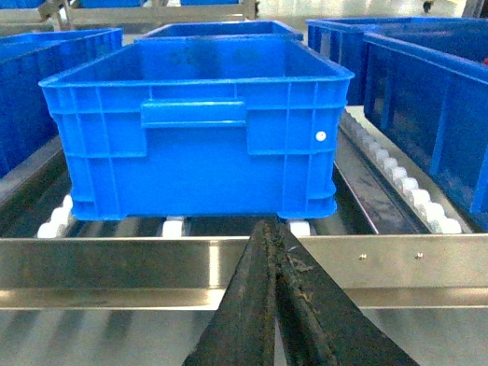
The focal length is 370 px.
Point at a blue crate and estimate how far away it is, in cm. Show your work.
Pixel: (220, 127)
Opposite edges: (59, 128), (337, 126)
Apparent size = √((337 − 59)² + (128 − 126)²) = 278 px
Physical size ≈ 28.8 cm
Distance = focal length × physical size ÷ apparent size = 370 × 28.8 ÷ 278 = 38.3 cm
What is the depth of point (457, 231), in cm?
42.7
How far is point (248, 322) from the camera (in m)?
0.065
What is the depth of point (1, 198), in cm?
46.4
